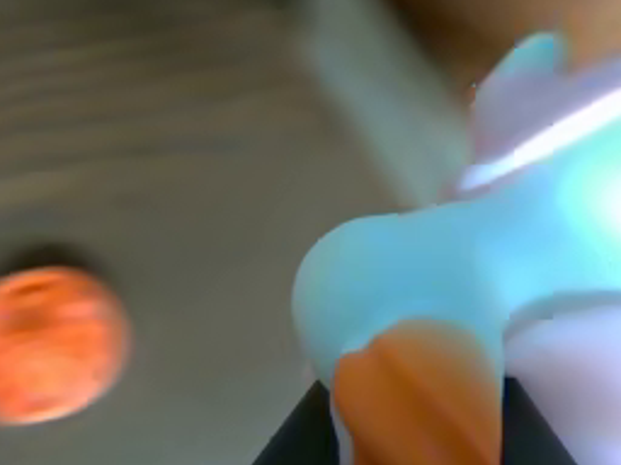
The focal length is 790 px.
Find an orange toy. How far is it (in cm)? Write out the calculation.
Pixel: (40, 330)
Endpoints: (24, 272), (48, 420)
Size in pixels = sqrt((48 - 24)**2 + (420 - 272)**2) = 150 px
Real size ~ 5.2 cm
Distance from the camera = focal length * real size / size in pixels = 790 * 5.2 / 150 = 27.4 cm
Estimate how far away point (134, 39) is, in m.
0.32
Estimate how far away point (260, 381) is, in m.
0.30
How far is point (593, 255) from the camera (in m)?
0.10
